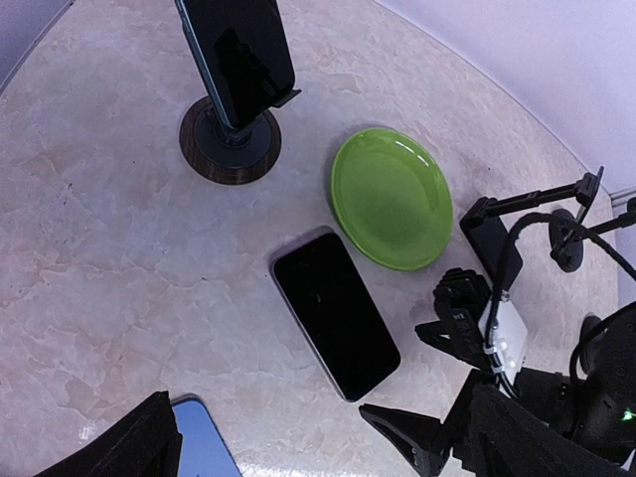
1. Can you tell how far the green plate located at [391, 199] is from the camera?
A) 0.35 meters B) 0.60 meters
A)
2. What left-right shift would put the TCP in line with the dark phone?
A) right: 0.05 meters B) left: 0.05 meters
B)
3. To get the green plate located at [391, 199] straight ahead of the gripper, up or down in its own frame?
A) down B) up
A)
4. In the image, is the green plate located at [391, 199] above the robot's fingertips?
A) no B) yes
B)
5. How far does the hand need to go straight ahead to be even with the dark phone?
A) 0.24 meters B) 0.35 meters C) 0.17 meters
C)
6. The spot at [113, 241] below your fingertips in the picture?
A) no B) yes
A)
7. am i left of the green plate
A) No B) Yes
B)
